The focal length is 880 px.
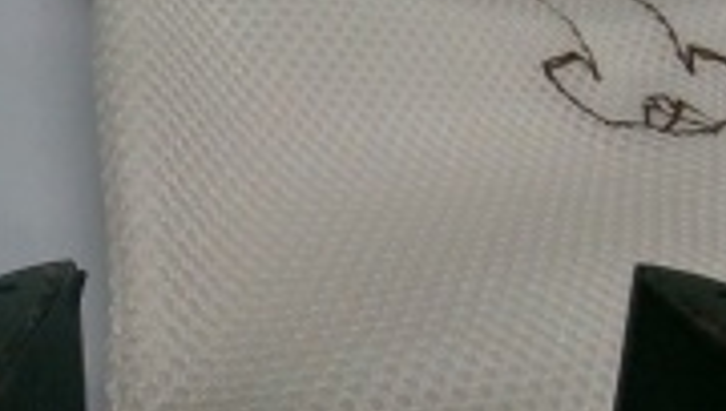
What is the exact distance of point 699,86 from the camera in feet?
0.865

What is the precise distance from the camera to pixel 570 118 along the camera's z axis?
237mm

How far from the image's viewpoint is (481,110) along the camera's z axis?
0.748ft

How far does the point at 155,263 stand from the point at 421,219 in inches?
2.45

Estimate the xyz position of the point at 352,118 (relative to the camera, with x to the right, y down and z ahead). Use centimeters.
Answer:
(-0.3, -2.0, 21.3)

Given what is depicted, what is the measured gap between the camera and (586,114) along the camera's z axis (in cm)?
24.1

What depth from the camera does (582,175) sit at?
8.84 inches

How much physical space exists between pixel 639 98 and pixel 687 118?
0.014m

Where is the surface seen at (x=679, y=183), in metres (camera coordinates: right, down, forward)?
(0.079, -0.005, 0.232)

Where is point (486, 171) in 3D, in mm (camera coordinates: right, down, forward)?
(29, -8, 216)

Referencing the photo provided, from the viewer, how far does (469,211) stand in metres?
0.206

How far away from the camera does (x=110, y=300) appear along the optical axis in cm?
16.4

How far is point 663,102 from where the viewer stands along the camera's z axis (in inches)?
10.01

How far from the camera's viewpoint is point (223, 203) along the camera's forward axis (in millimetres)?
187
